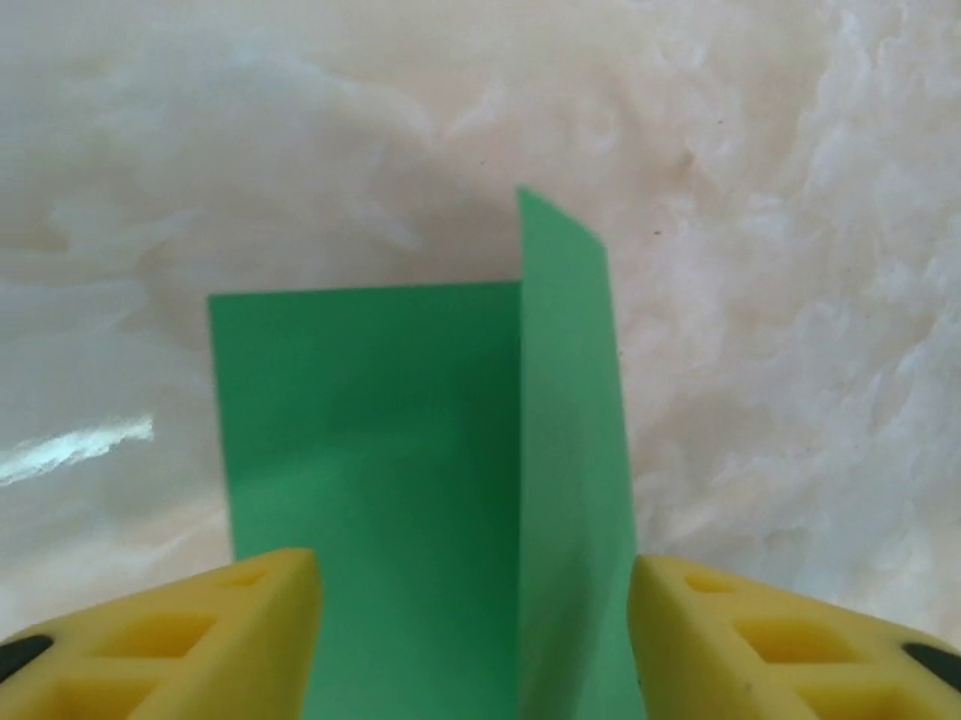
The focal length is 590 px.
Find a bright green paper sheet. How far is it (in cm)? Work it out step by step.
Location: (425, 435)
Edge pixels: (228, 491), (625, 450)
Apparent size = √((625 − 228)² + (491 − 450)²) = 399 px
Real size ≈ 10.0 cm
Distance from the camera = focal length × real size ÷ apparent size = 590 × 10.0 ÷ 399 = 14.8 cm
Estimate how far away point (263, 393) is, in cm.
12.5
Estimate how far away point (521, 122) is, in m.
0.145
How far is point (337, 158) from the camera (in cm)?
12.9
